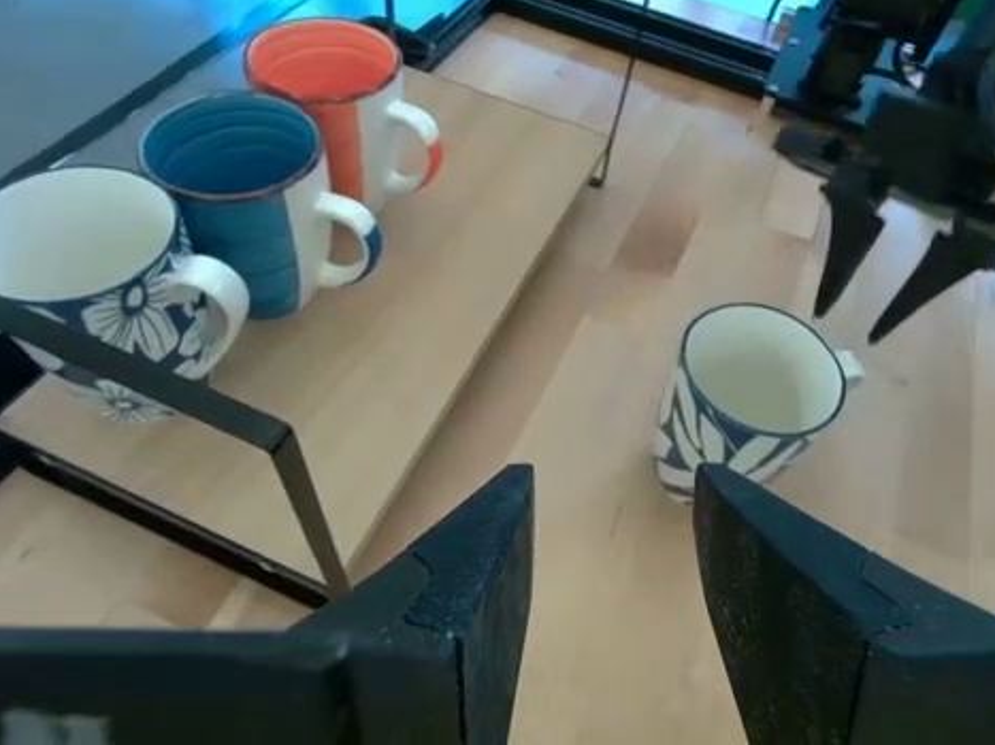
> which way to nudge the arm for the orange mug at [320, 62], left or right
Left.
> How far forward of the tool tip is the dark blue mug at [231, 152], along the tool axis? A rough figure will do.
30 cm.
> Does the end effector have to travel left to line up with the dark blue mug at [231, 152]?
Yes.
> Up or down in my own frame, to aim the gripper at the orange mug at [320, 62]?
Up.
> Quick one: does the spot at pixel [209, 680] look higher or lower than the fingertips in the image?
Lower.
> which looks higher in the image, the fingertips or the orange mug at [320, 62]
The orange mug at [320, 62].
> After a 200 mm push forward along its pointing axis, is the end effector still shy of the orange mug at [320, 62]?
Yes.
